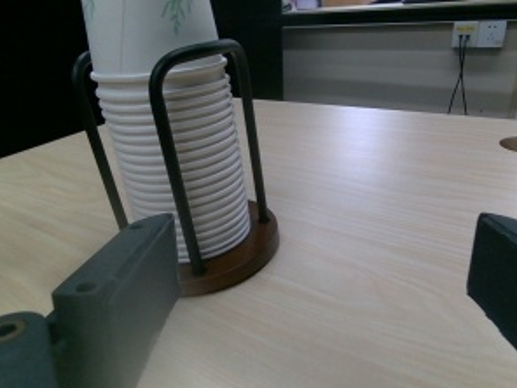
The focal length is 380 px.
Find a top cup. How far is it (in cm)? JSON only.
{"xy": [138, 30], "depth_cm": 17.3}
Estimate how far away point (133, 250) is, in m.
0.066
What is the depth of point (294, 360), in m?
0.173
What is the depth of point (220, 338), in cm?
18.8
